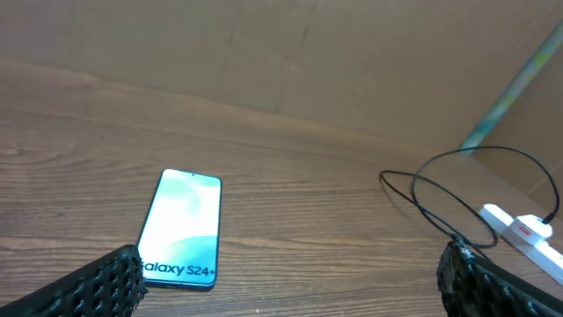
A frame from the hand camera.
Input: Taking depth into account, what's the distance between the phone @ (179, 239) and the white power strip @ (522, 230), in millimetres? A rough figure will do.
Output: 589 mm
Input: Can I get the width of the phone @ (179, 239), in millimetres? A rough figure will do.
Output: 72 mm
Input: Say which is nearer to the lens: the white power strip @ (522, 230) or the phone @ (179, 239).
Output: The phone
